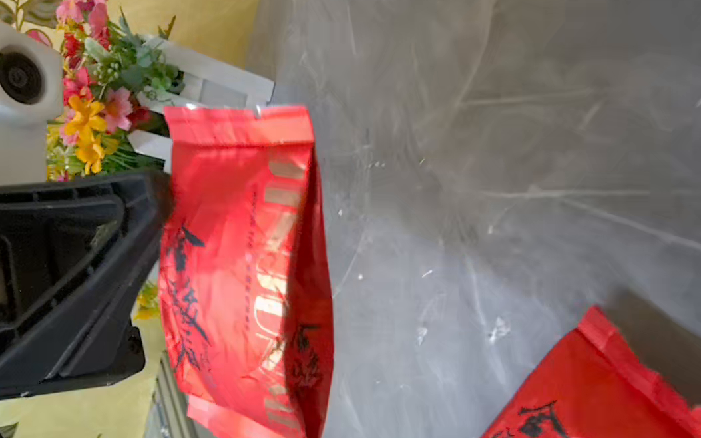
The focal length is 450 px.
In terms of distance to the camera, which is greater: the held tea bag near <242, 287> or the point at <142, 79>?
The point at <142, 79> lies farther out.
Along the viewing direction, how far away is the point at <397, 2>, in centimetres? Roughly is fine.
Somewhere near 30 centimetres.
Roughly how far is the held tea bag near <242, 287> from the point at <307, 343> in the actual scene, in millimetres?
I get 23 millimetres.
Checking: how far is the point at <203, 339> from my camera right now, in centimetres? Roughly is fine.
It's roughly 13 centimetres from the lens.
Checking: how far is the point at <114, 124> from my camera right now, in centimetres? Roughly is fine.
Approximately 34 centimetres.
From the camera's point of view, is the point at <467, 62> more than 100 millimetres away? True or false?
true
